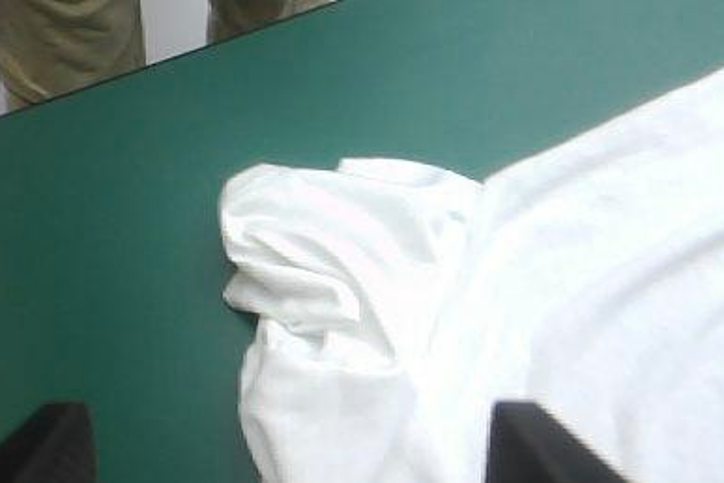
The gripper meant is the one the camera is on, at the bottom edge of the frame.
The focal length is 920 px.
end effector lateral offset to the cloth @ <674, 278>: Right: 18.8 centimeters.
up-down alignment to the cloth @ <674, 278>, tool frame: Down: 11.1 centimeters.
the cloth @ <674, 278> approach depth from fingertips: 30.7 centimeters.
